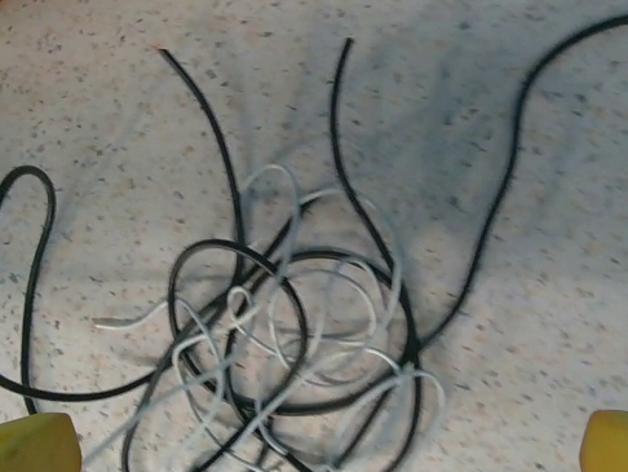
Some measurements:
(1) How far off is the point at (x=483, y=49) from whoever took this picture?
Solution: 7.5 inches.
(2) How far off is the point at (x=27, y=444) from whoever took this picture?
Solution: 3.2 inches.
(3) How far off is the point at (x=318, y=26) from whoever took this picture?
Solution: 8.0 inches.
(4) How far off is the point at (x=354, y=431) from whoever took this picture?
Solution: 7.5 inches.
